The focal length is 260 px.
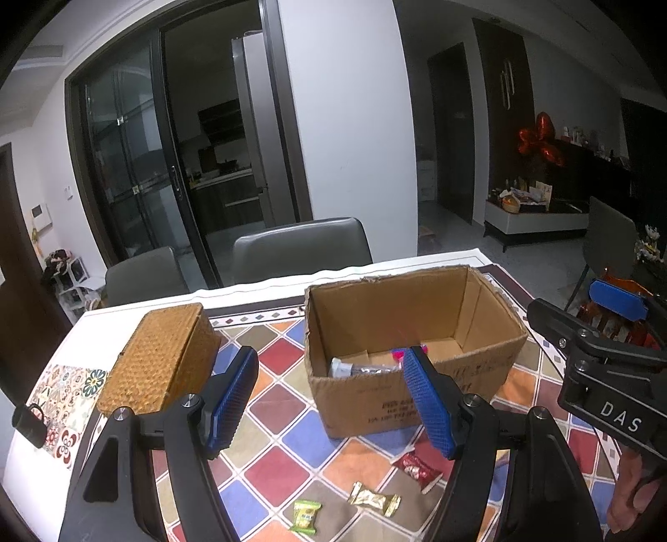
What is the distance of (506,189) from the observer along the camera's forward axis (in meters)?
1.872

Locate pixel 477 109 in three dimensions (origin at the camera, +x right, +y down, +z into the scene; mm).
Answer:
(1447, -1717, 1780)

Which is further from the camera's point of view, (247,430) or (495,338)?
(247,430)

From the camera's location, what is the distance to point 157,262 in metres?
0.730

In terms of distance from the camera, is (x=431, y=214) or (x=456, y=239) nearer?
(x=456, y=239)

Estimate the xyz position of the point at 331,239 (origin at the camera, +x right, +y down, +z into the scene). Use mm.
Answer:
(1, -116, 676)

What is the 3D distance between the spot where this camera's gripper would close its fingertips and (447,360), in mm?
134

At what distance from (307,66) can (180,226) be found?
47.68 inches

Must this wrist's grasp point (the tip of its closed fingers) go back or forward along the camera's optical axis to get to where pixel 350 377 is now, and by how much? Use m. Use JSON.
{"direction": "forward", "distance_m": 0.079}

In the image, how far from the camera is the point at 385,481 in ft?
0.773

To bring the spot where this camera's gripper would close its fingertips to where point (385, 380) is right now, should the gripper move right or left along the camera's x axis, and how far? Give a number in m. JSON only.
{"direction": "right", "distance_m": 0.049}

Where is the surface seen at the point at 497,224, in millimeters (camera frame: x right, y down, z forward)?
(1559, -553, 1985)

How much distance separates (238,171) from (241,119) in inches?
28.49

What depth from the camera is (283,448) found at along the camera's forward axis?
29.0cm

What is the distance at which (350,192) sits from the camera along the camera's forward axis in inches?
51.06

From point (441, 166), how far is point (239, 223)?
2.855 metres

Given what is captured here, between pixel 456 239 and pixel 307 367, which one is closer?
pixel 307 367

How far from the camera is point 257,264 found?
67.7 centimetres

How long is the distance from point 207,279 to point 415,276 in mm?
1590

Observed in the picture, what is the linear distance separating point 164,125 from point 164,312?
4.236ft

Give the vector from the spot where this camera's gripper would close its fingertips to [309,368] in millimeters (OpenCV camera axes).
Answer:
(-19, 41, 90)

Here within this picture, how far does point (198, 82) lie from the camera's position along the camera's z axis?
2.268 metres

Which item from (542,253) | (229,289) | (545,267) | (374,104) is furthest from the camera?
(542,253)

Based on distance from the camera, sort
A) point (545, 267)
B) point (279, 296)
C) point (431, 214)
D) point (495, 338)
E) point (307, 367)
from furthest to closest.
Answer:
1. point (431, 214)
2. point (545, 267)
3. point (279, 296)
4. point (495, 338)
5. point (307, 367)

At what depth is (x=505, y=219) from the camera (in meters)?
1.837

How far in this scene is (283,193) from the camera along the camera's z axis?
1.402 meters

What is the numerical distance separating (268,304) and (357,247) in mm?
277
